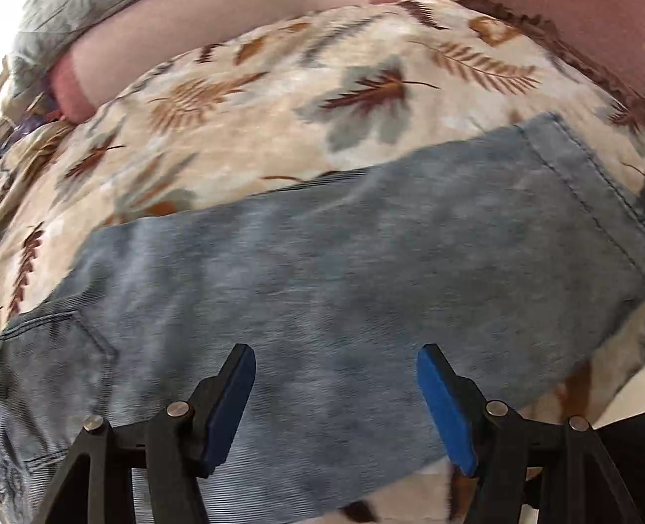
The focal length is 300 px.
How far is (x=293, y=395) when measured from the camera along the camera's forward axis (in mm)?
139

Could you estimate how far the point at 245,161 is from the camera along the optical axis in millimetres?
248

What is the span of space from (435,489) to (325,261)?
0.476 ft

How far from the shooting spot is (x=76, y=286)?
0.583 ft

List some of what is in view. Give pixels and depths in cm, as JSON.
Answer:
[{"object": "blue denim pants", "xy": [334, 273], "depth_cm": 16.5}, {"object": "leaf-print blanket", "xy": [285, 80], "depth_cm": 30.5}]

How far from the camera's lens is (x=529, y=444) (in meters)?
0.052

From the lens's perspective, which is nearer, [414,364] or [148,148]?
[414,364]

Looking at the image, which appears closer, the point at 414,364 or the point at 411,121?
the point at 414,364

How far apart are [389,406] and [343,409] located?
0.071 ft

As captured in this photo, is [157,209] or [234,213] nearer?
[234,213]

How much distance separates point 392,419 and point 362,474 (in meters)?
0.031

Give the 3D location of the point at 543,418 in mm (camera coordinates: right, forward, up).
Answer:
(128, 124, -91)

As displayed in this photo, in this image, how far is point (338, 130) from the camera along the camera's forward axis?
0.248 m

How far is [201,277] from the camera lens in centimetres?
17.2

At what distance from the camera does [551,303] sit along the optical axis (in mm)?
137

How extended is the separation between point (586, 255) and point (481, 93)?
0.680 ft

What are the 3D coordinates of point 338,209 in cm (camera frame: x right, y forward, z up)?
(0.9, 18.1, 3.1)

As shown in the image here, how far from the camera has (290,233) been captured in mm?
179
